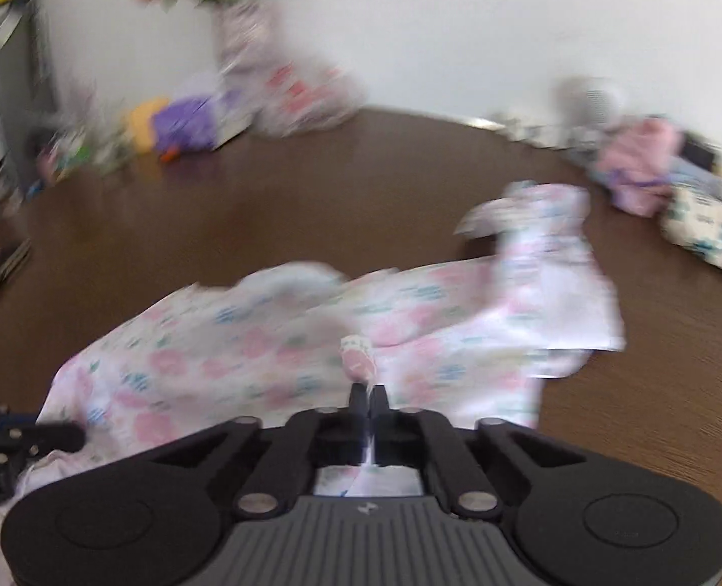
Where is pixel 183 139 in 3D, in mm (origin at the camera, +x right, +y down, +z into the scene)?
(-274, -238, 498)

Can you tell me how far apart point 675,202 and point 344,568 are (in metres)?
0.42

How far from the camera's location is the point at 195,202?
1.242 ft

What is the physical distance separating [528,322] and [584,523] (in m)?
0.16

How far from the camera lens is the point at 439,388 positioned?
15.3 centimetres

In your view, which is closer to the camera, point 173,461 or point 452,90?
point 173,461

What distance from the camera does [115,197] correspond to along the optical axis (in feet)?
1.39

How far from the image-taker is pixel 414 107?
2.009 ft

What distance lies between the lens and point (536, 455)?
7.0 cm

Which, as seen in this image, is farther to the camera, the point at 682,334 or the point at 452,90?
the point at 452,90

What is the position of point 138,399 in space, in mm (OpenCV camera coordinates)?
(-109, 51, 154)

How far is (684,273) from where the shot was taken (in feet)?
0.85

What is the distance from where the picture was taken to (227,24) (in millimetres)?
578

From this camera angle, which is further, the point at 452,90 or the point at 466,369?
the point at 452,90

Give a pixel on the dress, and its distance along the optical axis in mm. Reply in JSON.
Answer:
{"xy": [319, 344], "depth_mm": 183}

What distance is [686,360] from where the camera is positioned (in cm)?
18.9

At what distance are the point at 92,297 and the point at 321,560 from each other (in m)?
0.33

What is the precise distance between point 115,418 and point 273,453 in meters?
0.14
